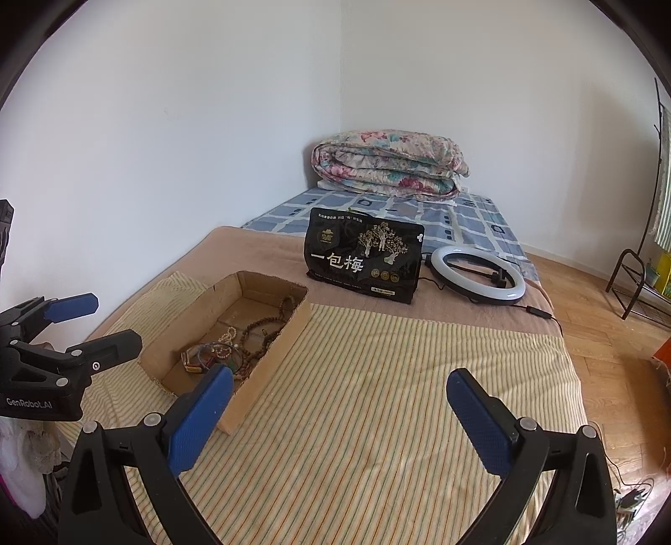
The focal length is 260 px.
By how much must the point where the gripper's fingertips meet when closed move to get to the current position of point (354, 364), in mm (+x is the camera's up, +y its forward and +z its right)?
(-72, 240, 23)

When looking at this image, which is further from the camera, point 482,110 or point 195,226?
point 482,110

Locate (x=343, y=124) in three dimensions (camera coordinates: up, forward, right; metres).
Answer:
(1.077, 1.420, 0.035)

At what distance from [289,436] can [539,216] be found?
184.9 cm

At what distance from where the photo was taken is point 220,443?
0.846ft

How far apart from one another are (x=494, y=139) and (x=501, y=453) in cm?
171.9

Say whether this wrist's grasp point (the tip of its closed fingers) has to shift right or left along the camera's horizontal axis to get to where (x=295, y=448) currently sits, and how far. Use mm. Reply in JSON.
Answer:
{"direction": "left", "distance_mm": 51}

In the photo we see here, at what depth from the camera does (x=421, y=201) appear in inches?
43.83

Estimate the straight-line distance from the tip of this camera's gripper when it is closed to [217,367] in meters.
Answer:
0.061

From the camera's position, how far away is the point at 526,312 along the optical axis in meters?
0.454

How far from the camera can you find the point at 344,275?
20.31 inches

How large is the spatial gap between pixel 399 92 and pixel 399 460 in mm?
1724

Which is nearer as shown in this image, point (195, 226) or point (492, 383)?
point (492, 383)

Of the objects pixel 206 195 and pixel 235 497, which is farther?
pixel 206 195

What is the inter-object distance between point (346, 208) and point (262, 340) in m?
0.731

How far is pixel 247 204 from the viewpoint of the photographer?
2.866 feet

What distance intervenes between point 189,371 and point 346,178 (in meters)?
1.099

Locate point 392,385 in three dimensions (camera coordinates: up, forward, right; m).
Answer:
(-0.130, 0.336, 0.076)

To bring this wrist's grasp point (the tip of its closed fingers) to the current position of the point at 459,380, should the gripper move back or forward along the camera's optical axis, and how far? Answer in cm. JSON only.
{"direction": "back", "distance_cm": 3.3}

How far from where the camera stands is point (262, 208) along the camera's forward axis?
37.91 inches

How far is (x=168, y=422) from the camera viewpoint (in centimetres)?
6.3

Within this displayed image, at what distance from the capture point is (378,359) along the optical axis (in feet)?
1.229

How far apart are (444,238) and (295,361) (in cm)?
64.5

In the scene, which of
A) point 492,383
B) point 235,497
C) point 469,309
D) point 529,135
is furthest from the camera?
point 529,135

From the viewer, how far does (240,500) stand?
20.1 centimetres

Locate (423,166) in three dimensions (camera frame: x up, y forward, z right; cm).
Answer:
(56.3, 102.1, 38.5)

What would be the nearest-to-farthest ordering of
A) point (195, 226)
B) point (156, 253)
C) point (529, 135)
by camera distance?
point (156, 253)
point (195, 226)
point (529, 135)
